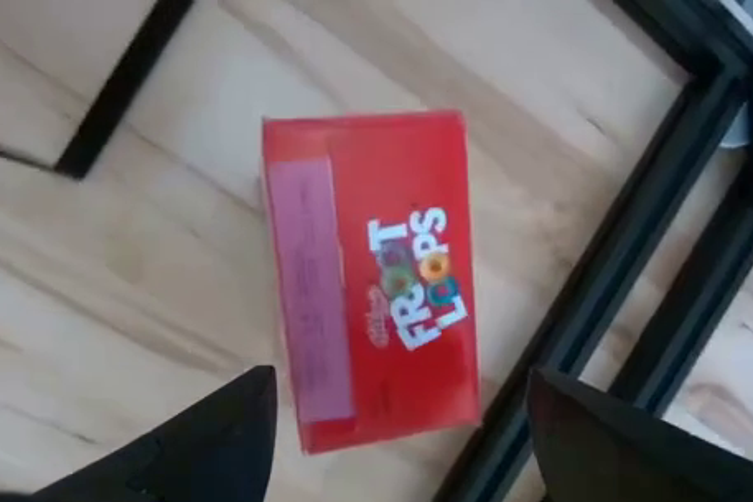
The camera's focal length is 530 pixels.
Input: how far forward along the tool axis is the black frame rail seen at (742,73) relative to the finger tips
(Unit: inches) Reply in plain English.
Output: Along the tool axis, the black frame rail seen at (742,73) sits beyond the tool tip by 6.9 inches.
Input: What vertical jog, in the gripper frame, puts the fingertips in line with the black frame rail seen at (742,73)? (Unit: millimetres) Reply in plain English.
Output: The gripper's vertical error to the black frame rail seen at (742,73), expressed in its own frame, is 69 millimetres up.
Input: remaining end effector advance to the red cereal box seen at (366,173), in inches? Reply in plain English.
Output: Moving straight along its axis, the tool tip reaches the level of the red cereal box seen at (366,173) after 0.6 inches.
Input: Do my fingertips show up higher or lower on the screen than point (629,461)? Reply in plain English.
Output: In the picture, the fingertips appear higher than point (629,461).
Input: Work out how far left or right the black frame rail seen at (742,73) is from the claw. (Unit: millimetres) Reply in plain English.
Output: Measured left/right from the fingertips, the black frame rail seen at (742,73) sits 172 millimetres right.
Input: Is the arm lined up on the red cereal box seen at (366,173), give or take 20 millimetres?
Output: no
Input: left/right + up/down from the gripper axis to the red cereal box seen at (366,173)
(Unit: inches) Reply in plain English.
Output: In the tool frame, pointing the fingers straight at the red cereal box seen at (366,173) calls for a shift of 0.3 inches left and 1.6 inches up.
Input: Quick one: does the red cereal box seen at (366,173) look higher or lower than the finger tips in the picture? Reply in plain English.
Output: In the picture, the red cereal box seen at (366,173) appears higher than the finger tips.
